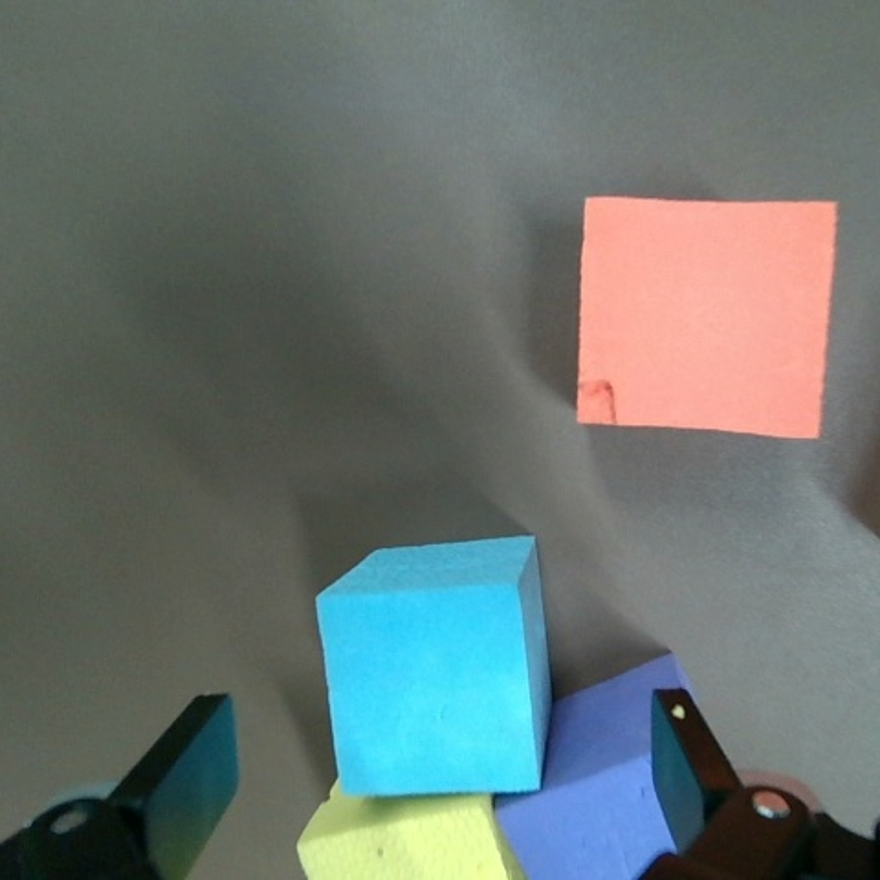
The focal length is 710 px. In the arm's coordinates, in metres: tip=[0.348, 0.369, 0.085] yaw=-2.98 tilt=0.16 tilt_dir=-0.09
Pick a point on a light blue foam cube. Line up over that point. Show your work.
Light blue foam cube: pixel (435, 670)
Spot straight below the gripper: (468, 651)
Gap right in the image ≈ -0.009 m
Gap up in the image ≈ -0.006 m
Image right, in the arm's axes = (cos(yaw), sin(yaw)) = (cos(-2.98), sin(-2.98)) = (-0.987, -0.161)
Image up, in the arm's axes = (-sin(yaw), cos(yaw)) = (0.161, -0.987)
Move = gap right × image right + gap up × image up = -0.009 × (-0.987, -0.161) + (-0.006) × (0.161, -0.987) = (0.008, 0.007) m
Goal = tip + move = (0.348, 0.369) + (0.008, 0.007) = (0.356, 0.376) m
Distance to move = √(0.008² + 0.007²) = 0.011 m
Lined up before moving (within 0.02 m)? 0.011 < 0.02, so yes
